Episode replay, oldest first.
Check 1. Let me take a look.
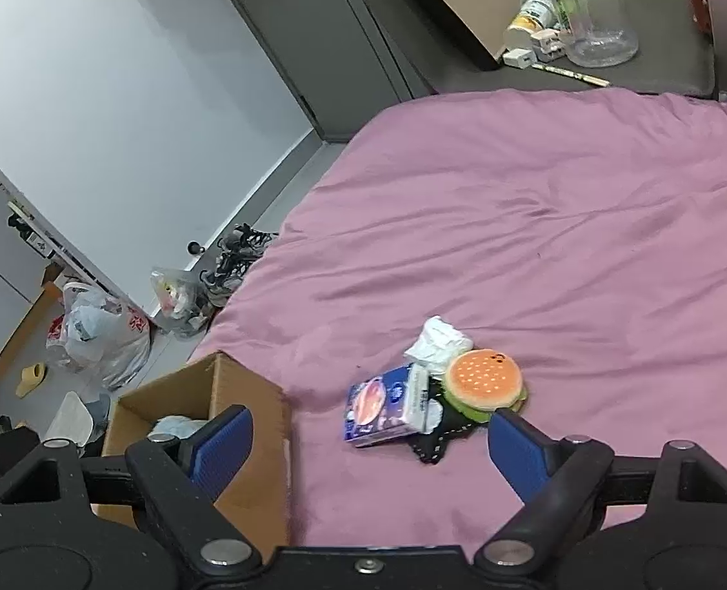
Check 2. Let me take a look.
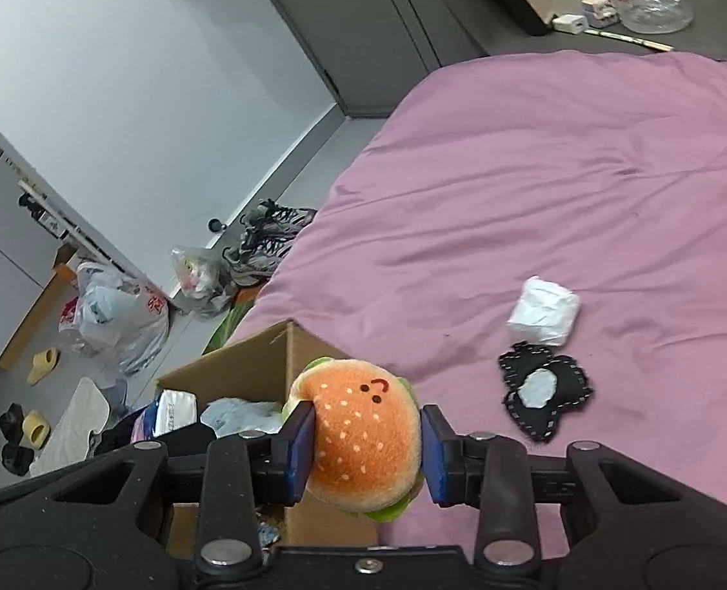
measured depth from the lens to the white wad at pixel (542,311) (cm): 30.9
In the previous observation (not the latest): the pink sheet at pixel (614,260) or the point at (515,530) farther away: pink sheet at pixel (614,260)
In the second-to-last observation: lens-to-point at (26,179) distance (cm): 105.8
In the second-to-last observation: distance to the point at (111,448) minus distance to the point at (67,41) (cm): -63.8
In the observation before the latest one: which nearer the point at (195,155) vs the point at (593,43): point at (593,43)
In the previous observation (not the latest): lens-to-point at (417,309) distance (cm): 43.4
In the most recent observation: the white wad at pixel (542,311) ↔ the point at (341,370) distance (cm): 20.9
